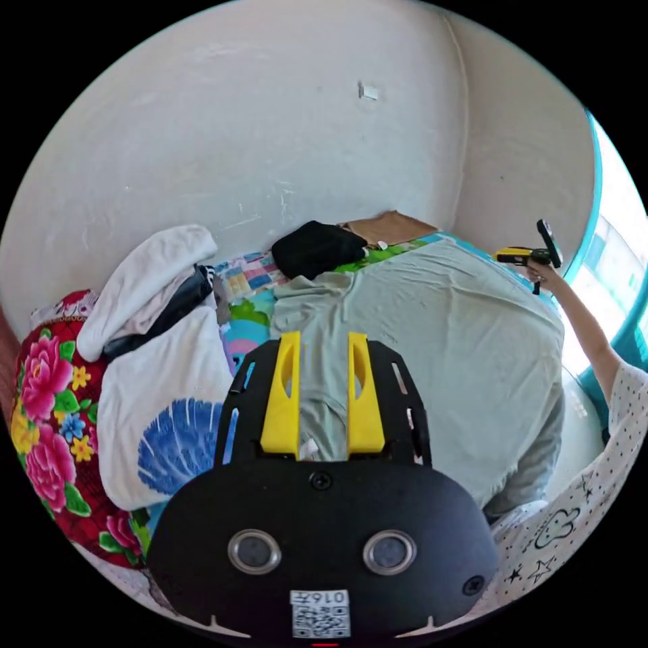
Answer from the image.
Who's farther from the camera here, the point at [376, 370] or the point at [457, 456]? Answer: Farther: the point at [457, 456]
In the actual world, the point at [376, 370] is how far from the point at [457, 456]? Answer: They're about 37.5 cm apart.
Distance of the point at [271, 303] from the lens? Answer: I'd say 61.3 cm.
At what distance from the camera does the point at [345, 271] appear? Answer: That's 63.2 cm.
